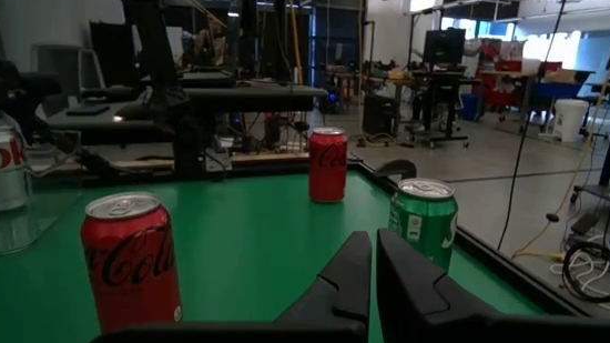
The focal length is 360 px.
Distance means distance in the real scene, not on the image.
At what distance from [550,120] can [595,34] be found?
124.9 centimetres

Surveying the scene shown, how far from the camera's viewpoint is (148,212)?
0.28 m

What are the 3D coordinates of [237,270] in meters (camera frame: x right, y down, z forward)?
(-0.077, 0.115, 0.422)

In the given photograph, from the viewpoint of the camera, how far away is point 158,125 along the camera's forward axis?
26.86 inches

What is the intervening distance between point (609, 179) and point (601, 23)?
297.2cm

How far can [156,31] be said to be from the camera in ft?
2.11

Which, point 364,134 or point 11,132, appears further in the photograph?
point 364,134

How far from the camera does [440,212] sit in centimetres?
32.4

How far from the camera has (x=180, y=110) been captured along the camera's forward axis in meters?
0.69

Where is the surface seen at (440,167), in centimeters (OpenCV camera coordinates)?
(150.5, -4.8, 393.4)

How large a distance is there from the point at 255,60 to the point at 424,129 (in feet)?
13.44

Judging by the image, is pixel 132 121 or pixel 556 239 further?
pixel 556 239

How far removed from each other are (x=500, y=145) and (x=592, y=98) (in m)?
1.17

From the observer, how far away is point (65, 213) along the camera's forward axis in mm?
571

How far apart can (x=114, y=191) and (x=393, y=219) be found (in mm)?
531

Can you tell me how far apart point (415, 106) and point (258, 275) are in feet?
16.48

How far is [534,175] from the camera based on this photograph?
363.5cm

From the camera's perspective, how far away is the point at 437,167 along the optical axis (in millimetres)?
3934

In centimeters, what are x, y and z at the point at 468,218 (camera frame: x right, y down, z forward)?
(123.9, 35.3, 266.0)

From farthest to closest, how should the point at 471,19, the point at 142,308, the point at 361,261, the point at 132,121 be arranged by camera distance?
the point at 471,19 → the point at 132,121 → the point at 142,308 → the point at 361,261

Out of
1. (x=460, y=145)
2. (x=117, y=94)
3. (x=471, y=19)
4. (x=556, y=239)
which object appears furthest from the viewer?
(x=471, y=19)

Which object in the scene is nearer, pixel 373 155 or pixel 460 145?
pixel 373 155

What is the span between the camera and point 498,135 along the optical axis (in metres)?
5.22
